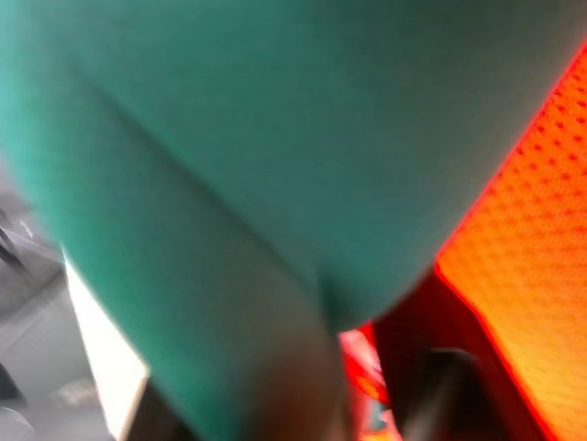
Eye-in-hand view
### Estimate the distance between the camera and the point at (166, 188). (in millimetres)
around 55mm

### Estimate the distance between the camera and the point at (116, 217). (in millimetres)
around 56mm

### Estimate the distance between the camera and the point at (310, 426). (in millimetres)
around 62mm

